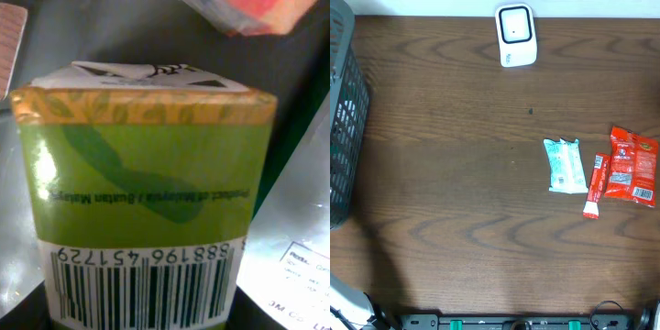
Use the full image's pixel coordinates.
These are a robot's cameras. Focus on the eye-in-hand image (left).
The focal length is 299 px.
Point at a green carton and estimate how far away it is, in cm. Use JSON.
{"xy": [142, 184], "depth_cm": 5.0}
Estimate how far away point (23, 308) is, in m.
0.061
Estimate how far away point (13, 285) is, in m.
0.134
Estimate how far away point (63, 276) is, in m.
0.055
